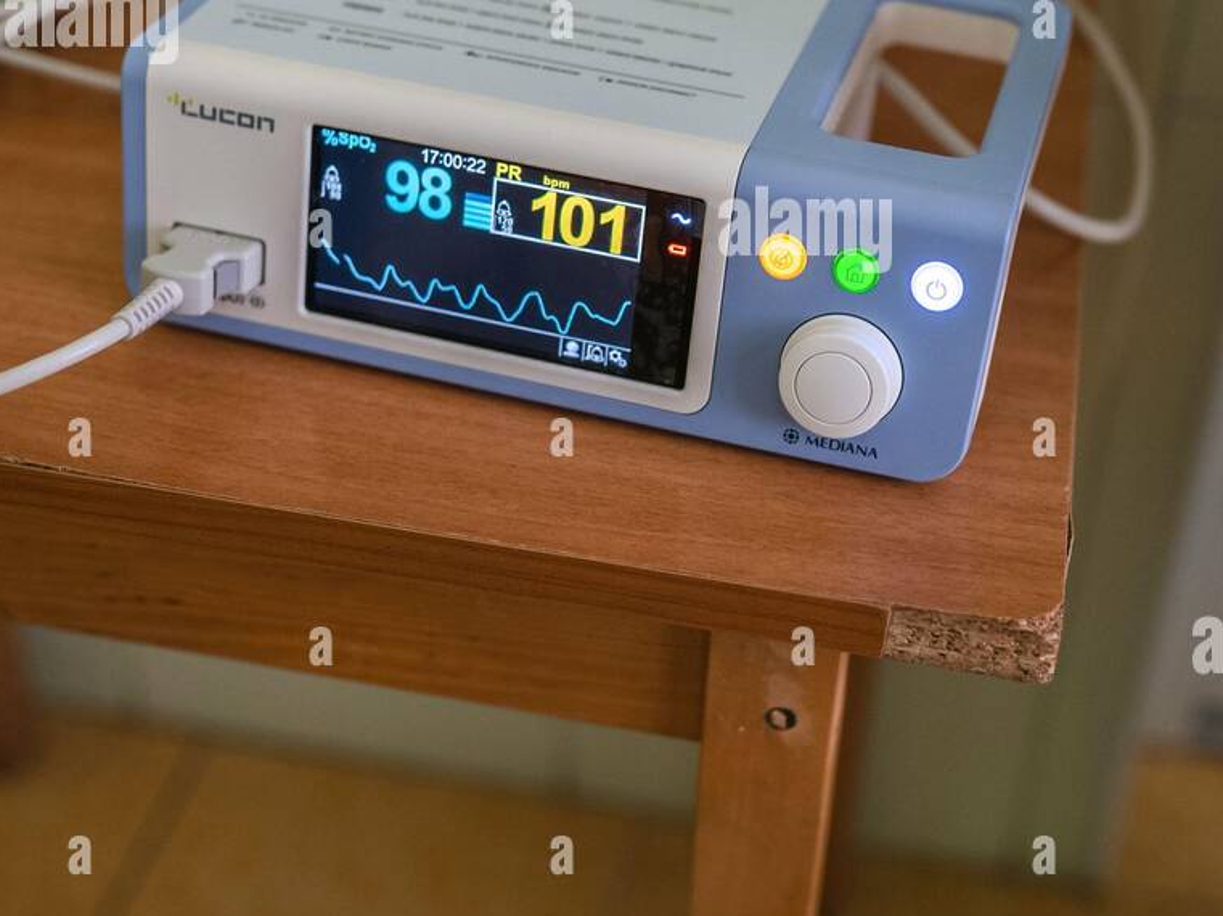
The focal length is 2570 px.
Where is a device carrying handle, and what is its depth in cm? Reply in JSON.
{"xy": [977, 42], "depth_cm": 67.4}
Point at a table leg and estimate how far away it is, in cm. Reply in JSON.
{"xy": [764, 783], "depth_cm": 62.5}
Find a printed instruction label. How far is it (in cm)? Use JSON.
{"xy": [527, 10], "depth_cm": 63.7}
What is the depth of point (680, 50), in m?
0.627
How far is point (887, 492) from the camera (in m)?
0.607
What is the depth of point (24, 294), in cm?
63.5
